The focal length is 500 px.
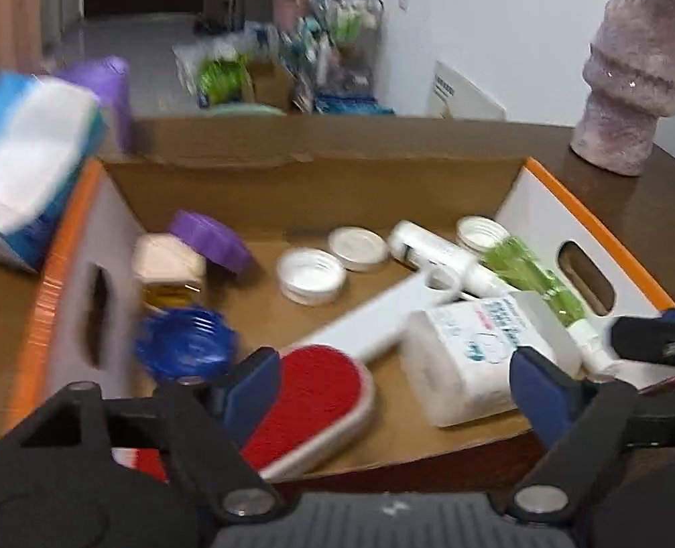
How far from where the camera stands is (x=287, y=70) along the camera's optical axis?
220.5cm

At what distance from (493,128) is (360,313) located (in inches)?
16.66

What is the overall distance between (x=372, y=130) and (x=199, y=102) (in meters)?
2.10

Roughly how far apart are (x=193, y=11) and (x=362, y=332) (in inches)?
181.48

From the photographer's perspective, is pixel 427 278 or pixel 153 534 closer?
pixel 153 534

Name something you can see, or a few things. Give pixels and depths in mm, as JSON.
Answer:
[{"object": "pink vase", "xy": [633, 80], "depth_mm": 468}, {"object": "cardboard box", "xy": [319, 181], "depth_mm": 345}, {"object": "blue cap", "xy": [185, 341], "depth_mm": 267}, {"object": "white labelled bottle", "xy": [479, 354], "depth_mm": 242}, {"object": "purple cap", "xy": [211, 236], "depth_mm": 295}, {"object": "tissue pack", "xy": [11, 167], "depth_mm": 285}]

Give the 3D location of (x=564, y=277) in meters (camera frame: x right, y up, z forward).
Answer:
(0.160, -0.004, 0.330)

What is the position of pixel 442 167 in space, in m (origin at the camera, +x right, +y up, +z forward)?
(0.078, 0.079, 0.360)

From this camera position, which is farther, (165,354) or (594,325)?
(594,325)

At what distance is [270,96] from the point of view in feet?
7.13

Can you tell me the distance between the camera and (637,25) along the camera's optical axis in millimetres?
435

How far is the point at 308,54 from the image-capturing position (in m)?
2.01

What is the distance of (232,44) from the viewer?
95.64 inches

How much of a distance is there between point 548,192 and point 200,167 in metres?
0.25

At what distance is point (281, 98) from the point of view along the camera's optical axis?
85.54 inches

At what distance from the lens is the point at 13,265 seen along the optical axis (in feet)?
1.00

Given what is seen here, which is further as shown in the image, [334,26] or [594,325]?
[334,26]

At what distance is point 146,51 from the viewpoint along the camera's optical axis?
10.305 ft
